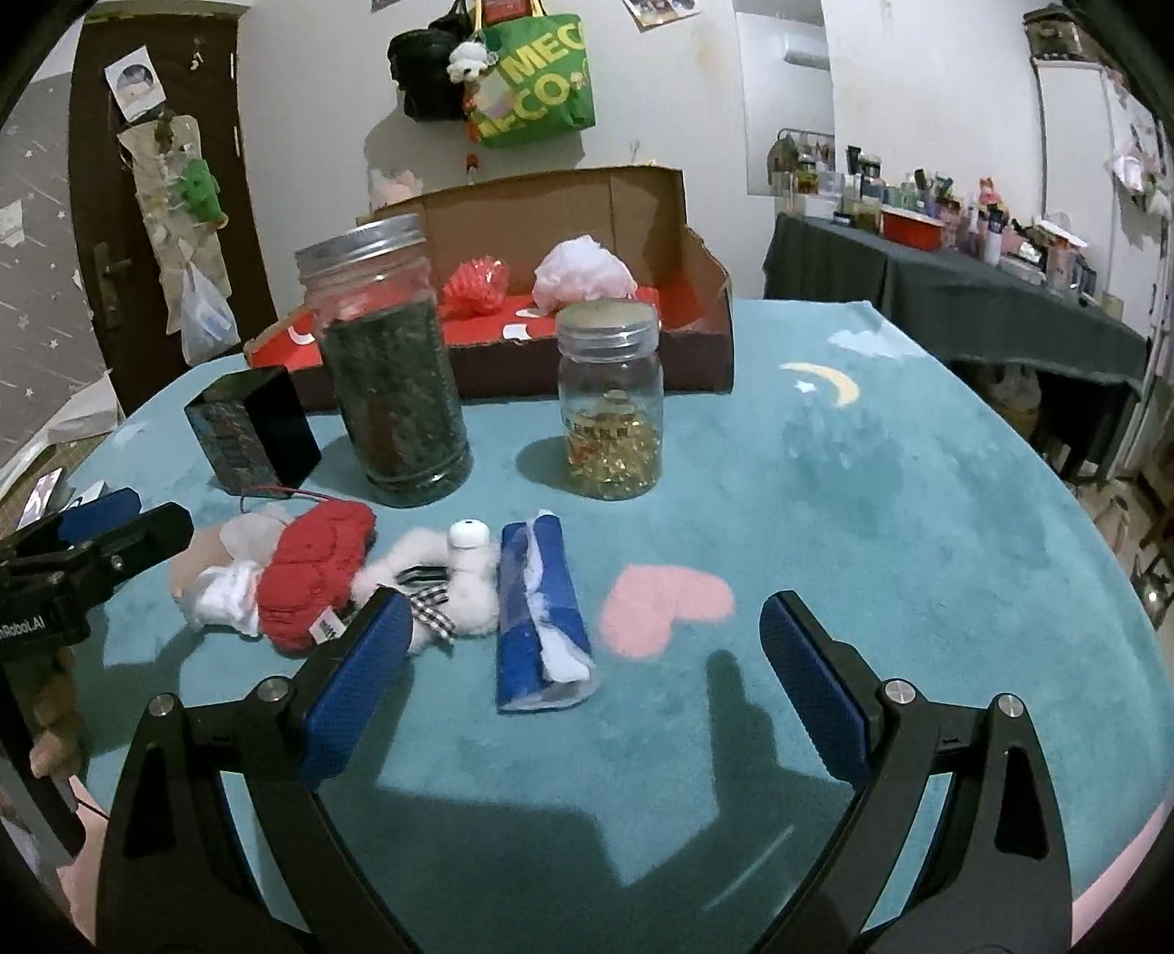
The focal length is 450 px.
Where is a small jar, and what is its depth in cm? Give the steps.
Pixel: (610, 412)
Endpoints: (605, 298), (617, 499)
Span in pixels = sqrt((617 - 605)^2 + (499 - 298)^2) = 201 px
Actual span ≈ 8.3 cm
Distance from the camera = focal length * actual span / span in pixels = 450 * 8.3 / 201 = 18.6 cm
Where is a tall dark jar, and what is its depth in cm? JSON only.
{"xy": [389, 368], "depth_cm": 16.2}
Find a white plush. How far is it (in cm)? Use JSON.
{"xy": [457, 588], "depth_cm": 14.1}
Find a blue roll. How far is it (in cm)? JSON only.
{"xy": [544, 610], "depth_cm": 12.6}
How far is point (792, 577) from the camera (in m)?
0.146
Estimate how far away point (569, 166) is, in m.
1.081
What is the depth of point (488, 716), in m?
0.116
